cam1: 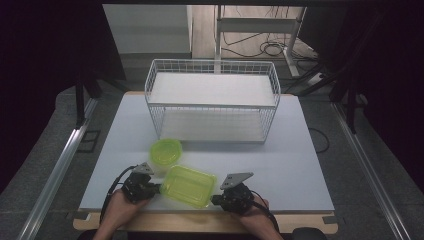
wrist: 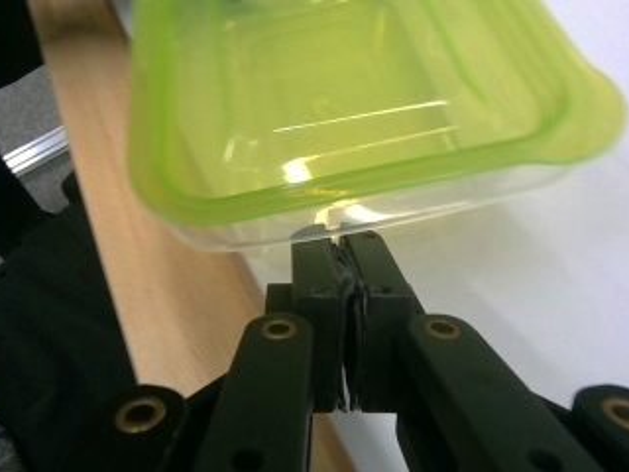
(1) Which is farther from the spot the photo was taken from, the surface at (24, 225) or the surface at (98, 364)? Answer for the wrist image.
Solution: surface at (24, 225)
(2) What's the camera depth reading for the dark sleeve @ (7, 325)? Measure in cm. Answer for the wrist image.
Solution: 24.0
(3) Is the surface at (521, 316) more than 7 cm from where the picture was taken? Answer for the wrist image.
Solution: Yes.
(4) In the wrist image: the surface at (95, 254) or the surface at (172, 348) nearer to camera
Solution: surface at (172, 348)
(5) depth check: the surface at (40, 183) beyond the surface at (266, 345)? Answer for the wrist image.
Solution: Yes.
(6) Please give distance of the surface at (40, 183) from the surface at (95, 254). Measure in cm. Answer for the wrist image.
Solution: 95.4
